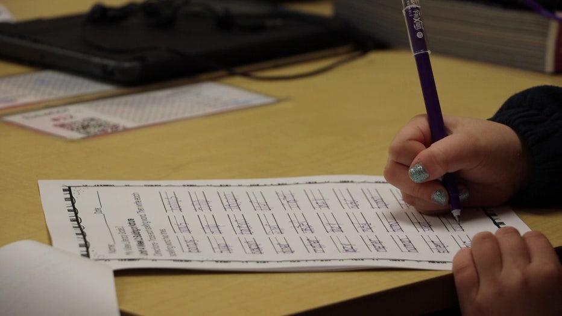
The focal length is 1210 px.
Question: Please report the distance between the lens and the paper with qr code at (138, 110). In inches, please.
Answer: Maybe 35.9 in.

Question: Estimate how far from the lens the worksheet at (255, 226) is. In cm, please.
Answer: The worksheet at (255, 226) sits about 66.9 cm away.

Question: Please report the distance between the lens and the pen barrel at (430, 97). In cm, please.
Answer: Around 69.7 cm.

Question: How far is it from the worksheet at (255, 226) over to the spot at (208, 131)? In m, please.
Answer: About 0.197 m.

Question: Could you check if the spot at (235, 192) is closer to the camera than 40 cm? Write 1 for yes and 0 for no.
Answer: 0

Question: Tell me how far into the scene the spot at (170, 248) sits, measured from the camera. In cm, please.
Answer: 63.3 cm or so.

